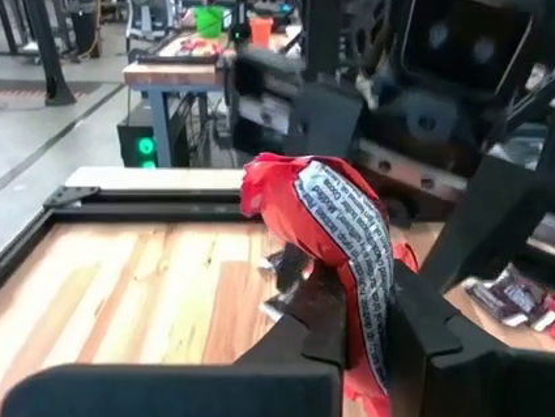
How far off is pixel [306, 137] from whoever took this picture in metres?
The camera is 0.172 meters from pixel [306, 137].
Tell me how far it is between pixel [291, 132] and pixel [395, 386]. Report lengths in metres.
Around 0.115 meters, point to point.
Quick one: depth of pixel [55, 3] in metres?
The depth is 4.771 meters.
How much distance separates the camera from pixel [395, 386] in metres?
Around 0.082 meters.
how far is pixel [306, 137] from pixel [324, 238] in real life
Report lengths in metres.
It's about 0.093 meters.
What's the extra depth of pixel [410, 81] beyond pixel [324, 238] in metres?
It's 0.085 meters deeper.
